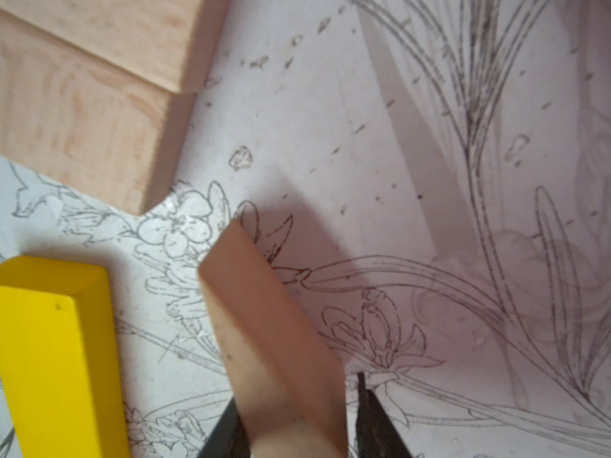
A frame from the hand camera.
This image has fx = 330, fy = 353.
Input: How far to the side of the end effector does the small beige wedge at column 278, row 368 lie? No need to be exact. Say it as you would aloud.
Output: left by six millimetres
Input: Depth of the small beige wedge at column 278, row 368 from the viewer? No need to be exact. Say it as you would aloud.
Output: seventy-five millimetres
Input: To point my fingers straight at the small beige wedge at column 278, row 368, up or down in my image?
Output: up
